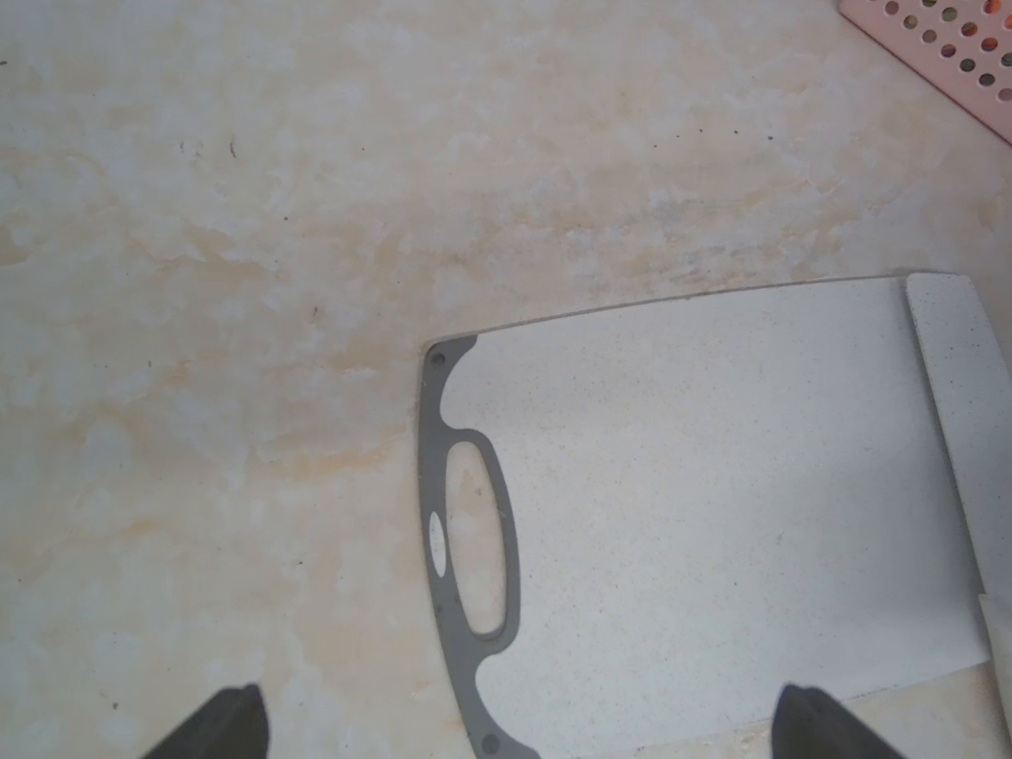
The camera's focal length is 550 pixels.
Query: How long is the cutting board physically in metres?
Result: about 0.287 m
Query: distance camera the cutting board
In metres, please.
Result: about 0.290 m
